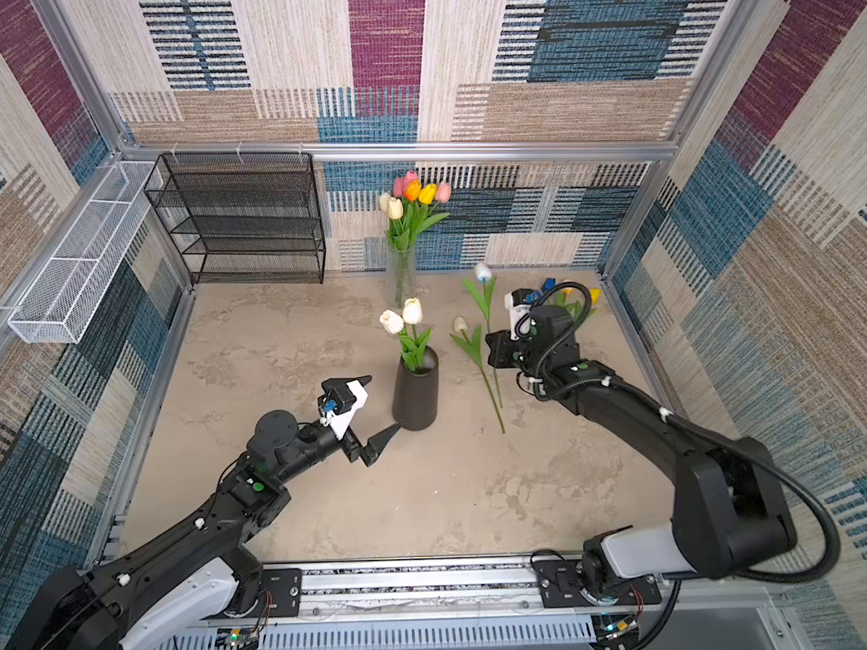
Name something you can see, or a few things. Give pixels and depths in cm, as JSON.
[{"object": "clear glass vase", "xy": [403, 263], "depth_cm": 106.7}, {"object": "dark cylindrical vase", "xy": [416, 394], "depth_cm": 88.4}, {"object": "tulip bunch yellow orange pink", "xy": [417, 216], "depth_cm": 99.0}, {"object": "aluminium base rail", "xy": [467, 603], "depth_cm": 73.8}, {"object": "black wire shelf rack", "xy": [234, 218], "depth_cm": 112.4}, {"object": "white wire mesh basket", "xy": [61, 300], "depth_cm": 71.8}]
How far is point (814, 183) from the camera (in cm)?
67.4
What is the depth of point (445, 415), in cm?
96.5
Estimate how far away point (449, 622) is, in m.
0.728
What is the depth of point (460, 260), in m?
1.265
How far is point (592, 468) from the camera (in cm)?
88.7
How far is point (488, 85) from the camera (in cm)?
88.8
